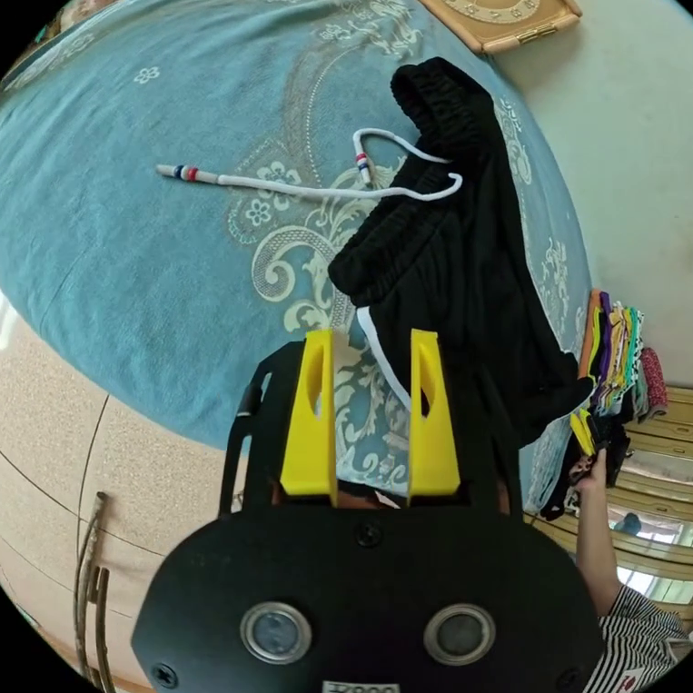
- distance from camera to the point at 331,242 (cm)?
- approx. 20.1 cm
- Please determine whether the point at 477,556 is closer to the camera than the point at 274,148.
- yep
- Determine whether the point at 204,270 or the point at 284,334 is closer to the camera.
- the point at 204,270
